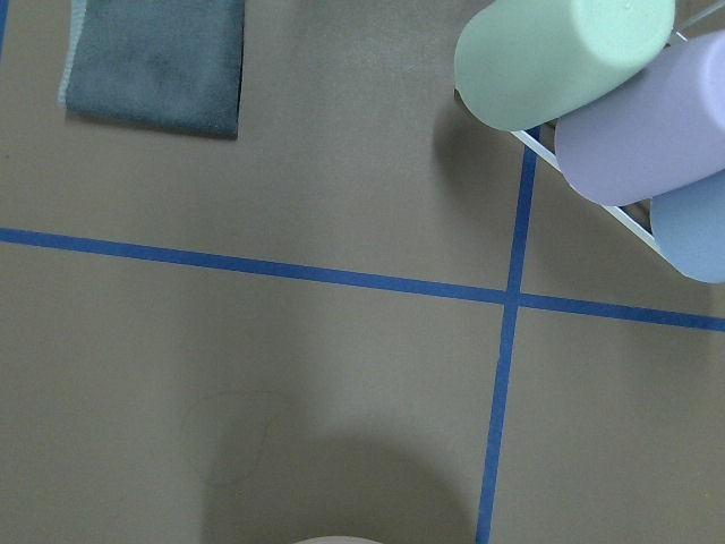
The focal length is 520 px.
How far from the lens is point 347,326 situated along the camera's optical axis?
38.2 cm

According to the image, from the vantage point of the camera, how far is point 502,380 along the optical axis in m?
0.38

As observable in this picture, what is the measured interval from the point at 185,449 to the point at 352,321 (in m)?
0.15

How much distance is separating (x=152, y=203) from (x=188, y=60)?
105mm

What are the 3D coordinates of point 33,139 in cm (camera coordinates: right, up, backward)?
(-24.0, 9.5, -37.9)

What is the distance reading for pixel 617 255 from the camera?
385mm

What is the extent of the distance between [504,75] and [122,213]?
0.907ft

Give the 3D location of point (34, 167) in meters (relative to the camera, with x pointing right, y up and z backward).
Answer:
(-0.239, 0.075, -0.379)

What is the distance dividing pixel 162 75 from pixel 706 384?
17.85 inches

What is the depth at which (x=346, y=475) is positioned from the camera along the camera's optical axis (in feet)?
1.25

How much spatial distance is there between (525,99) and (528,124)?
3.2cm

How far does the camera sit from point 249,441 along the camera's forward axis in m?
0.38

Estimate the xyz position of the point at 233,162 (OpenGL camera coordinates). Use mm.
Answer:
(-95, 78, -381)

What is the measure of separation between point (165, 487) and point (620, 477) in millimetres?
331

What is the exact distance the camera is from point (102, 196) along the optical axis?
1.246ft

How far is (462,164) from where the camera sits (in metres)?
0.38

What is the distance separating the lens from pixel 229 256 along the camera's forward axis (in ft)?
1.25

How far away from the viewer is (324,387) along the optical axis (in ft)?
1.25
